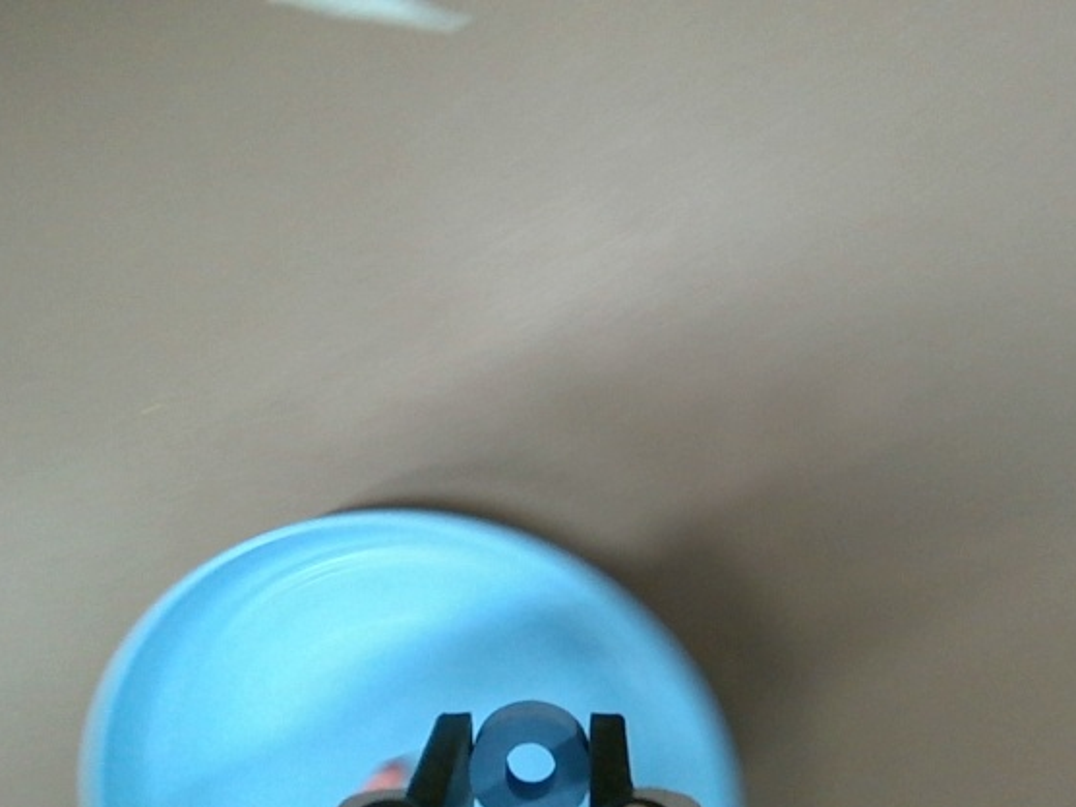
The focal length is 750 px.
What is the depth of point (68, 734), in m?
0.252
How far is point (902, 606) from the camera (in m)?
0.227
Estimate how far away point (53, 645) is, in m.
0.246
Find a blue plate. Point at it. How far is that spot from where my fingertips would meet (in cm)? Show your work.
Where the fingertips would meet: at (527, 756), depth ≈ 16.4 cm
Blue plate: at (300, 666), depth ≈ 23.6 cm
Ahead = object depth - fingertip depth = 23.6 - 16.4 = 7.2 cm
Right of the fingertips ≈ -7.6 cm
Down from the fingertips ≈ -0.1 cm
Distance = √(ahead² + right² + down²) = √(7.2² + (-7.6)² + (-0.1)²) = 10.5 cm
